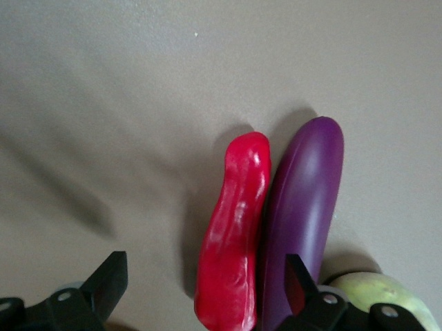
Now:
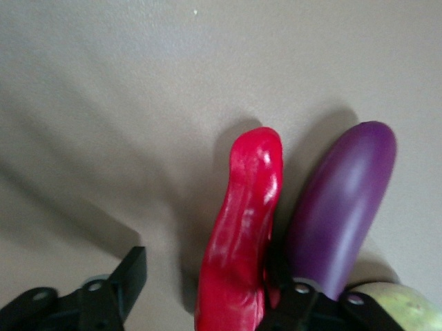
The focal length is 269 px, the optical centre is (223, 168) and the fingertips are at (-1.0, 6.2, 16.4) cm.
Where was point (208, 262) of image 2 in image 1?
[205, 249]
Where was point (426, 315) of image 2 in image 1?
[398, 298]
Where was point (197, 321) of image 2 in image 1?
[197, 301]
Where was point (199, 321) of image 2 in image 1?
[199, 301]
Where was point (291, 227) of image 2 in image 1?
[269, 216]
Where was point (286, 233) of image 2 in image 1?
[265, 221]
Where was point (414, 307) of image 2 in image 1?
[389, 291]
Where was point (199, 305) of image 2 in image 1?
[198, 287]
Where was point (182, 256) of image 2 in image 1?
[183, 244]
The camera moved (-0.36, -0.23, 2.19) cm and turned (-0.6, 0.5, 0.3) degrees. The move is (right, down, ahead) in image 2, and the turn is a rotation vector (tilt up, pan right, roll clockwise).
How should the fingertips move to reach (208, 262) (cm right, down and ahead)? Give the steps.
In image 1: (205, 249)
Lens distortion: small
Without the rotation = (205, 249) rotated by (0.6, -0.5, -0.3) degrees = (203, 246)
Disparity in y = 246 - 262 = -16 px
Pixels from centre = 246 - 168 = 78 px
Depth = (focal length * move down - pixels from centre * move ahead) / disparity = (269 * (-0.23) - 78 * 2.19) / (-16) = (-61.87 - 170.82) / (-16) = -232.69 / (-16) = 14.5 cm
Right of the camera = (x - centre x) * depth / focal length = (208 - 223) * 14.5 / 269 = -0.8 cm
Down from the camera = (y - centre y) * depth / focal length = (262 - 168) * 14.5 / 269 = 5.1 cm
Offset = (right, down, depth) - fingertips = (-0.8, 5.1, 14.5) - (-1.0, 6.2, 16.4) = (0.2, -1.1, -1.9) cm
Between the fingers? maybe
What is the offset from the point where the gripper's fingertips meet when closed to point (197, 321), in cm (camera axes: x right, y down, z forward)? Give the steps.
In image 1: (197, 301)
Lens distortion: small
Without the rotation = (197, 301) rotated by (0.6, -0.5, -0.3) degrees = (195, 298)
Disparity in y = 298 - 321 = -23 px
Pixels from centre = 298 - 168 = 130 px
Depth = (focal length * move down - pixels from centre * move ahead) / disparity = (269 * (-0.23) - 130 * 2.19) / (-23) = (-61.87 - 284.7) / (-23) = -346.57 / (-23) = 15.1 cm
Right of the camera = (x - centre x) * depth / focal length = (197 - 223) * 15.1 / 269 = -1.5 cm
Down from the camera = (y - centre y) * depth / focal length = (321 - 168) * 15.1 / 269 = 8.6 cm
Offset = (right, down, depth) - fingertips = (-1.5, 8.6, 15.1) - (-1.0, 6.2, 16.4) = (-0.5, 2.4, -1.3) cm
Between the fingers? no
